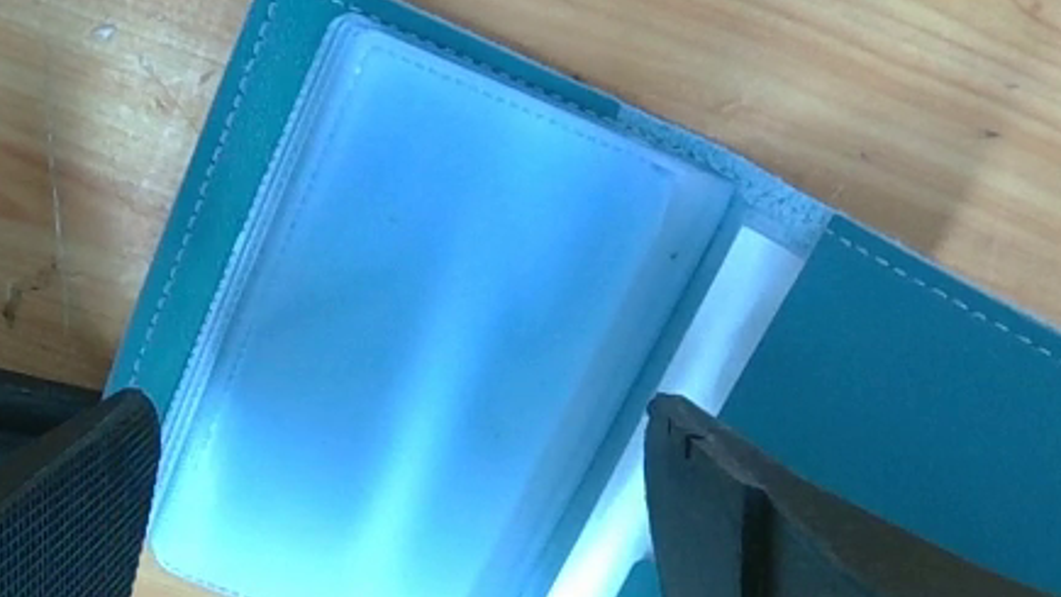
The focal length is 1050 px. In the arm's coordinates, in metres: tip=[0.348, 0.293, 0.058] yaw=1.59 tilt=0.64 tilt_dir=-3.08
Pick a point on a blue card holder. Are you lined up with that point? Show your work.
Blue card holder: pixel (469, 254)
Going straight down, the gripper lands at: (406, 389)
Offset right in the picture: about 0.009 m
Offset up in the picture: about 0.022 m
Picture right, in the arm's axes = (cos(yaw), sin(yaw)) = (cos(1.59), sin(1.59)) = (-0.019, 1.000)
Picture up, in the arm's axes = (-sin(yaw), cos(yaw)) = (-1.000, -0.019)
Move = offset right * picture right + offset up * picture up = 0.009 * (-0.019, 1.000) + 0.022 * (-1.000, -0.019) = (-0.022, 0.009) m
Target = tip + move = (0.348, 0.293) + (-0.022, 0.009) = (0.326, 0.302) m
Distance to move = sqrt((-0.022)^2 + 0.009^2) = 0.024 m
Lined up (within 0.02 m)? 0.024 >= 0.02, so no
